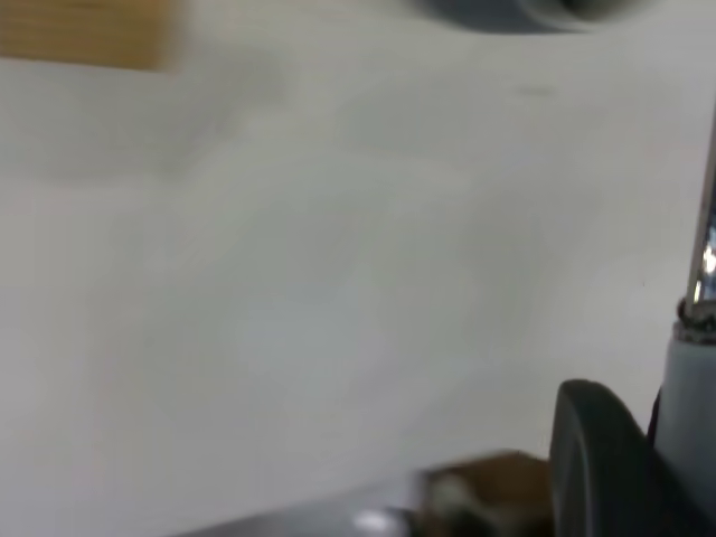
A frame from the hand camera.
<question>From this vantage point, how far off is point (x=129, y=507)? Answer in a sentence.</question>
<answer>I'd estimate 35.4 centimeters.</answer>
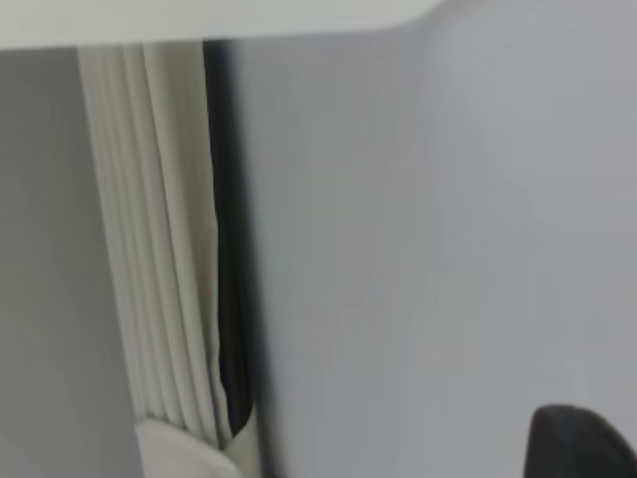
<question>From this vantage point, how far off is point (x=281, y=148)? Answer in a sentence.</question>
<answer>I'd estimate 100.7 centimeters.</answer>
